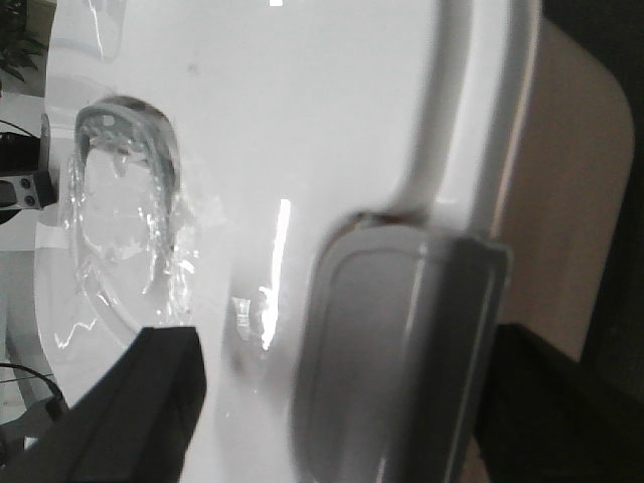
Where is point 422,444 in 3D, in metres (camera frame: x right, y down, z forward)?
(0.017, 0.038, 0.086)

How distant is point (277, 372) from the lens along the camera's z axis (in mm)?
116

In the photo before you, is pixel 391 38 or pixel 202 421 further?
pixel 202 421

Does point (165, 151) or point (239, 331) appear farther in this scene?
point (165, 151)

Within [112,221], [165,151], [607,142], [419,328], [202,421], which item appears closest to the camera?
[419,328]

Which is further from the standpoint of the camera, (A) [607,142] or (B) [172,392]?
(A) [607,142]

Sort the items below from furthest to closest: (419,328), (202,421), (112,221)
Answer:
(112,221), (202,421), (419,328)

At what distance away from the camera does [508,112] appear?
8.4cm

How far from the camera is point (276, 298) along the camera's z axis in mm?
117

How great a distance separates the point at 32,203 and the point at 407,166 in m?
0.280

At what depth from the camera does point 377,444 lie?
88mm

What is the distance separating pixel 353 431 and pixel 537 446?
0.105ft

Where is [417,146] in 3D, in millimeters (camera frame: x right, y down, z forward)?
(17, -14, 86)

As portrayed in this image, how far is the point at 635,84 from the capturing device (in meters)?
0.173

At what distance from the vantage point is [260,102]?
0.124 m

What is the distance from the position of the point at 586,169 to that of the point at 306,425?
0.274 feet

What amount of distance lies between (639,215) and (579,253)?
0.238 feet

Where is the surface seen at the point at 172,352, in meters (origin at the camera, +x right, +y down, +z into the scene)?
(-0.028, 0.025, 0.095)

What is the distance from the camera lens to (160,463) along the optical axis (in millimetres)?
80

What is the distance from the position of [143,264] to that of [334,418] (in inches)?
4.51

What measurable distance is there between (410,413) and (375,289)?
22mm

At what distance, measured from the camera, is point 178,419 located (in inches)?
3.56

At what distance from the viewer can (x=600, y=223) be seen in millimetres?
127
